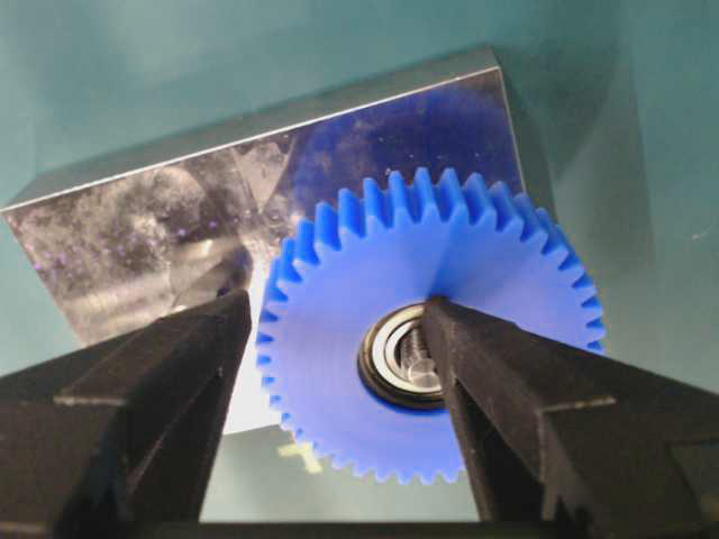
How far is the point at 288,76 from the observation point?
217 mm

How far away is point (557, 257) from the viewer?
153 millimetres

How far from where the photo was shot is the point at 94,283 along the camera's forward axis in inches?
8.97

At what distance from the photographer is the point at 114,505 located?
87 mm

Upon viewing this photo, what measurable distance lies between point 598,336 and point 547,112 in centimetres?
8.4

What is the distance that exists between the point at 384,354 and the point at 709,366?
15.5cm

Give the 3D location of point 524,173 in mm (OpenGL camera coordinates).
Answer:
(53, 34, -230)

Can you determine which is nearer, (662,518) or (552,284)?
(662,518)

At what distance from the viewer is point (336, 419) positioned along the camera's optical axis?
0.587 feet

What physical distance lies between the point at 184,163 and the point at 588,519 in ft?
0.511

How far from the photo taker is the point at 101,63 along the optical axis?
8.56 inches

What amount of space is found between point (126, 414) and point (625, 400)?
2.45 inches

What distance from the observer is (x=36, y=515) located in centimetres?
7.5

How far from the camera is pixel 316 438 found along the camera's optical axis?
0.182 metres

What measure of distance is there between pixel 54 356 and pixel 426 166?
0.543 ft

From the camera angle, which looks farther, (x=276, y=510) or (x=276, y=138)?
(x=276, y=510)

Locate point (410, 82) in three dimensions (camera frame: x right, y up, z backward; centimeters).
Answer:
(1.5, 5.4, -20.1)

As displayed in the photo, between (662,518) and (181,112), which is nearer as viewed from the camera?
(662,518)

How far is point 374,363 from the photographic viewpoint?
17.3cm

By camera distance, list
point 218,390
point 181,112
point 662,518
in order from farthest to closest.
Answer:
point 181,112, point 218,390, point 662,518

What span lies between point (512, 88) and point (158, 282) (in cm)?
12.3

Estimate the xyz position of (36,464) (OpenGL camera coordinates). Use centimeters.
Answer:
(-3.5, -2.0, -7.9)

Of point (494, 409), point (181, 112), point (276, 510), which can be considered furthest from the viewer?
point (276, 510)
